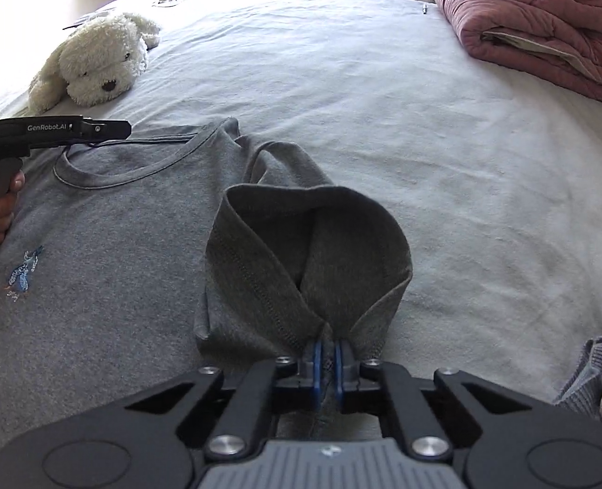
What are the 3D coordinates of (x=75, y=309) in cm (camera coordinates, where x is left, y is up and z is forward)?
(14.3, -3.8, 18.3)

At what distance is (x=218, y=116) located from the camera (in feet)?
1.109

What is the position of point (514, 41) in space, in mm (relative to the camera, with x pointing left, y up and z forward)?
(-388, 392, 477)

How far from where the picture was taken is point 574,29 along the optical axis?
415mm

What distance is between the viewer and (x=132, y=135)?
0.321 meters

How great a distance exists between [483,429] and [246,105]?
0.365 metres

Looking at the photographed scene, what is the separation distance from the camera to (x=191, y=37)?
0.576 meters

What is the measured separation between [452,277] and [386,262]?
6.9 centimetres

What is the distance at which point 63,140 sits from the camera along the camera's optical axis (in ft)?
0.747

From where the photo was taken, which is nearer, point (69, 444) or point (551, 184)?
point (69, 444)

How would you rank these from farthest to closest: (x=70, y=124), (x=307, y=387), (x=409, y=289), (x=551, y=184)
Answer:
(x=551, y=184)
(x=70, y=124)
(x=409, y=289)
(x=307, y=387)

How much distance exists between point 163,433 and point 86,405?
0.131 m

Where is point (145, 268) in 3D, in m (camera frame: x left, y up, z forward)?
(0.099, -0.014, 0.204)

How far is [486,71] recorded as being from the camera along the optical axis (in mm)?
467

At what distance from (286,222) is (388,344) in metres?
0.082

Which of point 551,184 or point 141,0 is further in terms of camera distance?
point 141,0

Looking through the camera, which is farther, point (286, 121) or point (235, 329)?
point (286, 121)

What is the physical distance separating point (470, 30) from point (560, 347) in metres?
0.591

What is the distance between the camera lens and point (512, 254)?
21.0 centimetres

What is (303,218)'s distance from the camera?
0.554ft

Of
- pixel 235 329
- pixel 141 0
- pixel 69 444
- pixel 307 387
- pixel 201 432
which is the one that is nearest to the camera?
pixel 69 444

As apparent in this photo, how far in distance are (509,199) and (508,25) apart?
1.567 feet

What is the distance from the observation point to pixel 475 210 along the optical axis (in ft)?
0.777
